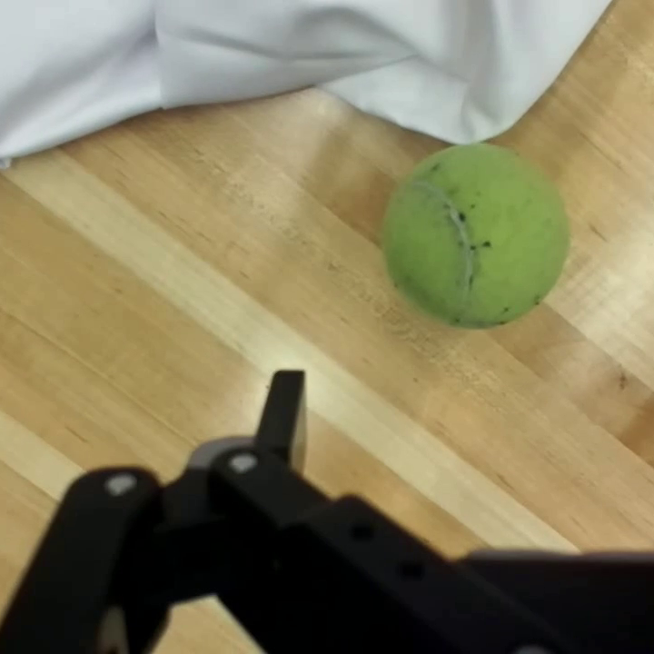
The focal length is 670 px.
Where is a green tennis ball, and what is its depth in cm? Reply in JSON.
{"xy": [477, 237], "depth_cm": 20.2}
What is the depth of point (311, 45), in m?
0.227
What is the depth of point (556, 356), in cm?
28.3
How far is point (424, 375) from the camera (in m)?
0.294
